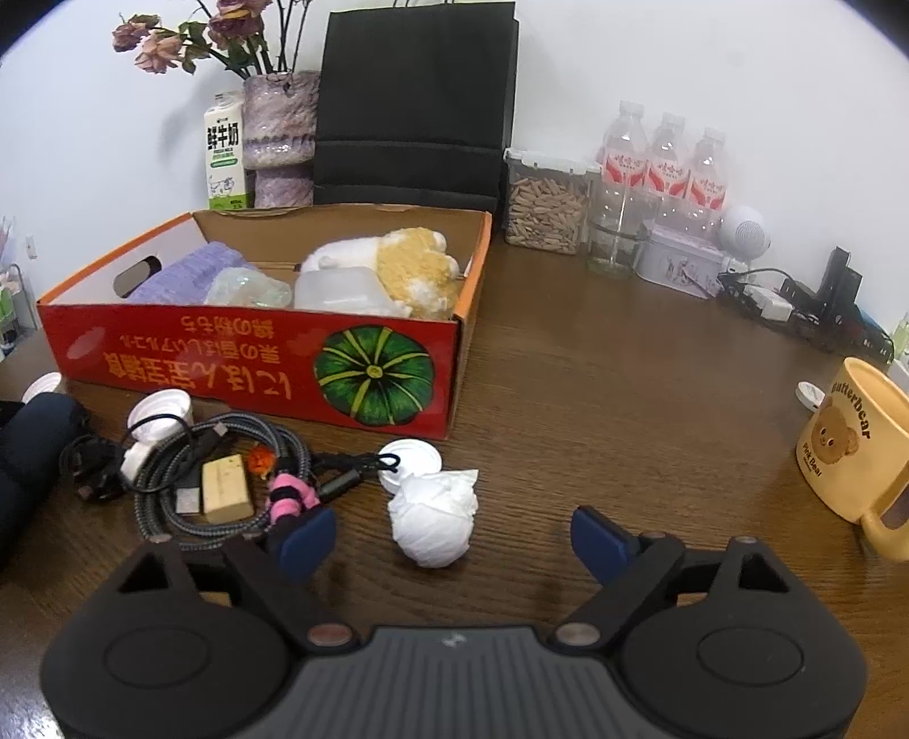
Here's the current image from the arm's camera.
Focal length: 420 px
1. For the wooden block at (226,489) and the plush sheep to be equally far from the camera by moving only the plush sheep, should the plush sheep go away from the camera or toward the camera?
toward the camera
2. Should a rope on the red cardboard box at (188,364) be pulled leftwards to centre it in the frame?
no
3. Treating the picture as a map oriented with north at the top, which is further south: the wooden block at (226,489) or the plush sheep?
the wooden block
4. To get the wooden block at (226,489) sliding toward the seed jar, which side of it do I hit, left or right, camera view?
left
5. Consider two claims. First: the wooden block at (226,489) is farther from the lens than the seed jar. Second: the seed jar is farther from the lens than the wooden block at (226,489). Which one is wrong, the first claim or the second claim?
the first claim
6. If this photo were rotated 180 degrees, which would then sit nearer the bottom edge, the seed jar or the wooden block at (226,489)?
the seed jar
